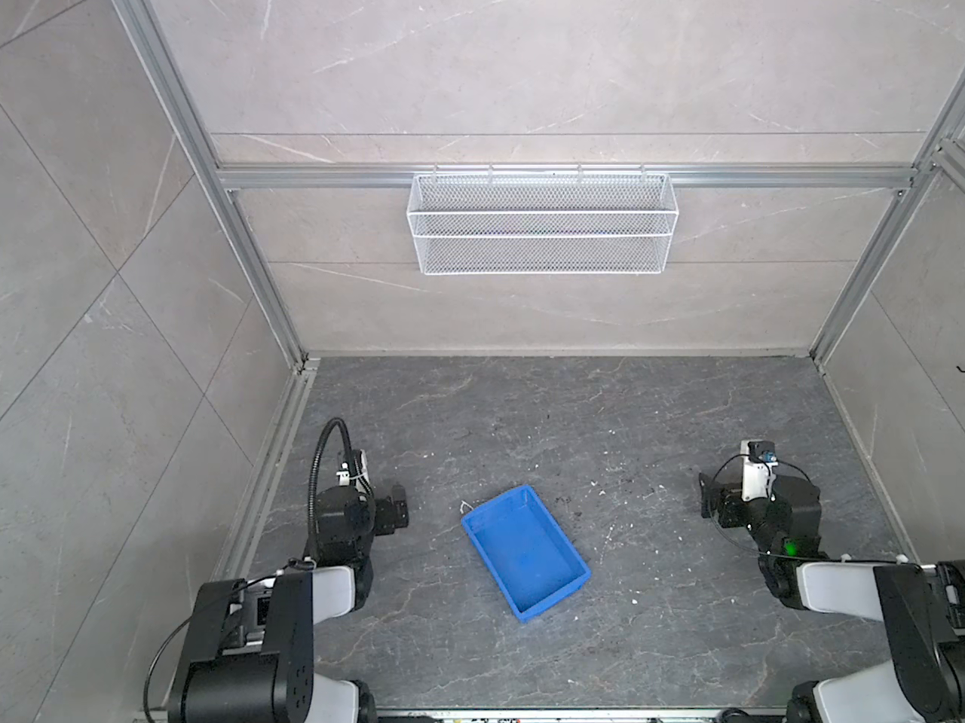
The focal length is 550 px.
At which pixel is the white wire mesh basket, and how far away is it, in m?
(490, 218), 0.928 m
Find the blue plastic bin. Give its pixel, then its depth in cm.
(516, 537), 94.1 cm
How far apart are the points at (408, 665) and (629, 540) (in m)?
0.41
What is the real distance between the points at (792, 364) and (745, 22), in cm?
70.4
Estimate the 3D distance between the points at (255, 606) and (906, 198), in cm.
114.9
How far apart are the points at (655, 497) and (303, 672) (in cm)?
68.5
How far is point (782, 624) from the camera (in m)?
0.86
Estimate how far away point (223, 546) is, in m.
0.99
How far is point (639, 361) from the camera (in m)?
1.22
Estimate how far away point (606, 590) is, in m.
0.89
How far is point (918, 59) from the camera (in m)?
0.82
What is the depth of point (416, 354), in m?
1.26
